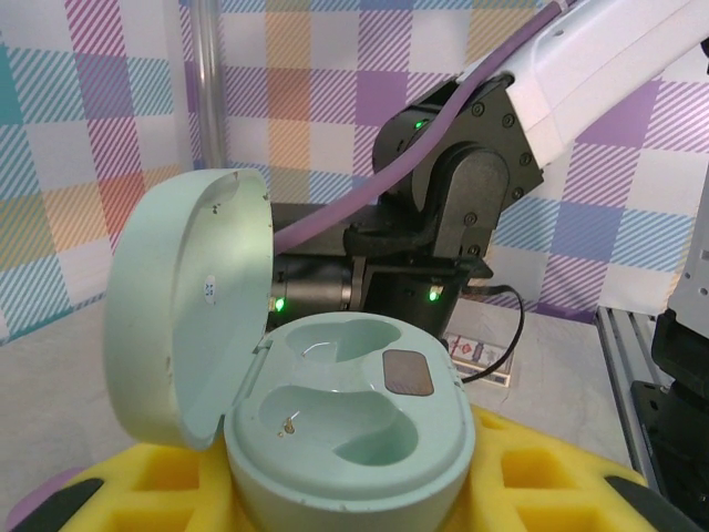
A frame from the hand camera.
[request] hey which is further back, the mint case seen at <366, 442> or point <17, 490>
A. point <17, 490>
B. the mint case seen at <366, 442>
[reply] A. point <17, 490>
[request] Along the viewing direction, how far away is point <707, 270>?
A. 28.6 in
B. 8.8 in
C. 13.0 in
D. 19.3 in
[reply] C. 13.0 in
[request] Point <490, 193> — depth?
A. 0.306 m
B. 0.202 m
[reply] B. 0.202 m
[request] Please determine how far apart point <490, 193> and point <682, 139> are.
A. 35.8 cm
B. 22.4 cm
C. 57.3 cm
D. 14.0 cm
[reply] C. 57.3 cm
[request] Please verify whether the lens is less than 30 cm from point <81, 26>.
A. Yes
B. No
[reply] B. No
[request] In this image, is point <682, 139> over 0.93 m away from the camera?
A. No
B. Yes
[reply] A. No
